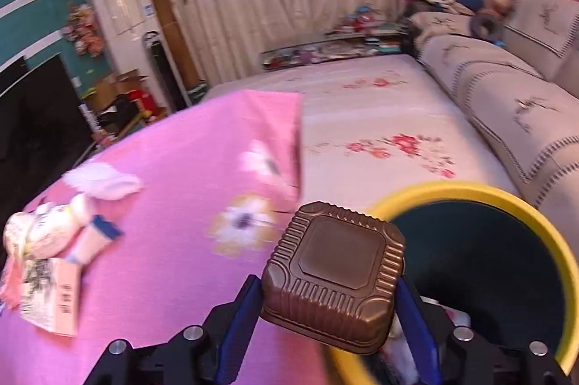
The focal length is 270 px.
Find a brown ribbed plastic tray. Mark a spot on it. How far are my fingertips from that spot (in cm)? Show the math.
Where the fingertips would meet: at (329, 288), depth ≈ 12.9 cm
Brown ribbed plastic tray: at (334, 274), depth ≈ 11.3 cm
Forward = object depth - fingertip depth = 11.3 - 12.9 = -1.6 cm
Right of the fingertips ≈ 0.2 cm
Down from the fingertips ≈ -1.1 cm
Distance = sqrt(forward^2 + right^2 + down^2) = sqrt((-1.6)^2 + 0.2^2 + (-1.1)^2) = 2.0 cm
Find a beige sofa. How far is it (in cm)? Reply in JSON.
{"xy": [550, 124], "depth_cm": 60.0}
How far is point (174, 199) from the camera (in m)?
0.241
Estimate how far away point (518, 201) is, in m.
0.222
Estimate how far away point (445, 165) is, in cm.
95.3
